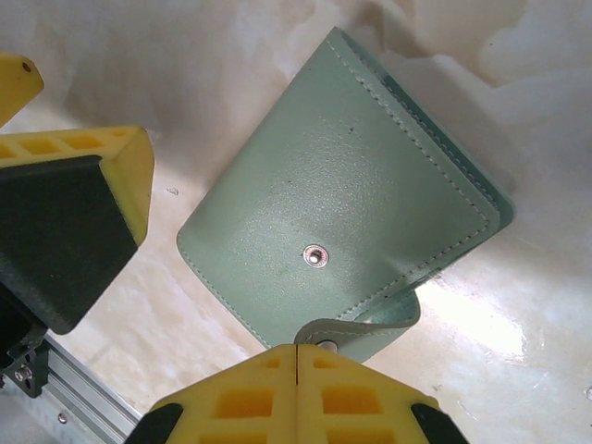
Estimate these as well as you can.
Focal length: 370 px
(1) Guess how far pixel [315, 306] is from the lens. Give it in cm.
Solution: About 12.7 centimetres
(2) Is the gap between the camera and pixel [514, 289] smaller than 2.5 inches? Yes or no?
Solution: No
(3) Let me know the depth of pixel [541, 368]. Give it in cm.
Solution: About 12.1 centimetres
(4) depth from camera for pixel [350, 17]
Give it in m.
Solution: About 0.113 metres
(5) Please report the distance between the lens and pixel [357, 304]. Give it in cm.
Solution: About 11.9 centimetres
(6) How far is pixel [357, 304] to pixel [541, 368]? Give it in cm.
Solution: About 6.7 centimetres
